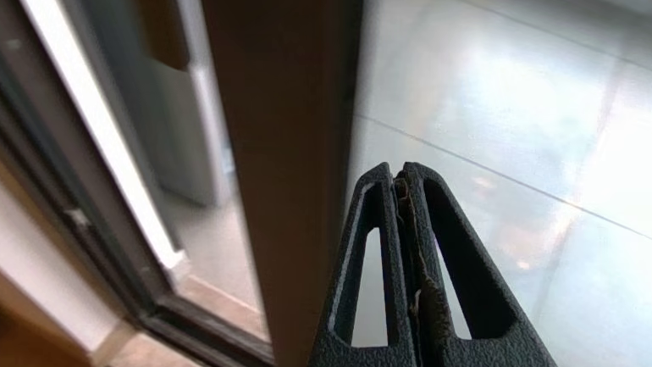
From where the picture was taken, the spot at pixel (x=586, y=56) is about 155.6 cm away.
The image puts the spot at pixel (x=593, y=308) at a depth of 116.1 cm.
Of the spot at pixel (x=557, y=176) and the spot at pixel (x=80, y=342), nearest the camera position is the spot at pixel (x=80, y=342).
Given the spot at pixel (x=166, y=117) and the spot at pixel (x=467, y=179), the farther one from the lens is the spot at pixel (x=467, y=179).
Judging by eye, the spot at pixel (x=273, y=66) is 26.9 cm from the camera.
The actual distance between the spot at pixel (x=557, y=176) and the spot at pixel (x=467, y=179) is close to 23.4 cm.
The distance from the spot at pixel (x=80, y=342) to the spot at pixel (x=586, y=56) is 147.4 cm.
